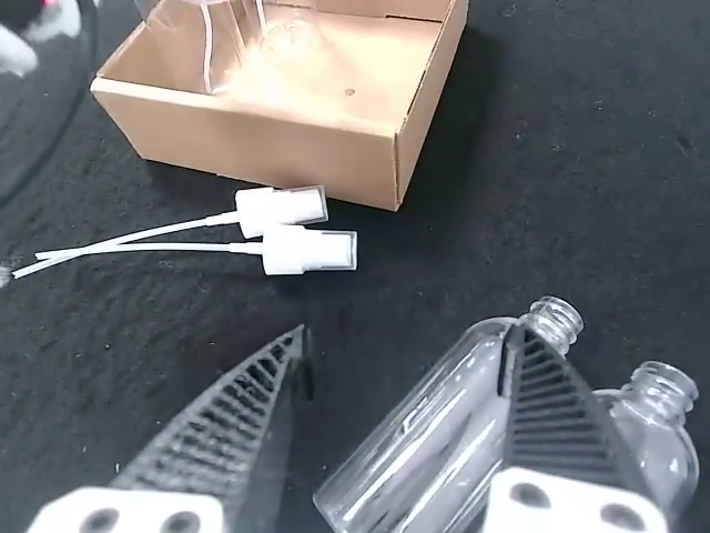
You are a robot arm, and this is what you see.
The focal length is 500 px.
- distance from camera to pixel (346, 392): 20 centimeters
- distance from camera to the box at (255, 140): 23 centimeters
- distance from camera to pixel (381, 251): 23 centimeters
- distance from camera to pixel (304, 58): 30 centimeters
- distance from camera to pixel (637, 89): 27 centimeters
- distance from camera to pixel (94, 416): 21 centimeters
